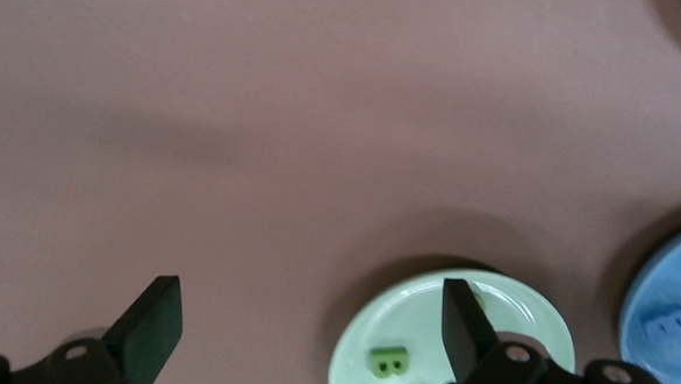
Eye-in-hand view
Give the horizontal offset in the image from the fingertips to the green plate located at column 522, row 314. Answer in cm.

16.1 centimeters to the right

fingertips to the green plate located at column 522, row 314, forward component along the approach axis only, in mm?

Approx. 198 millimeters

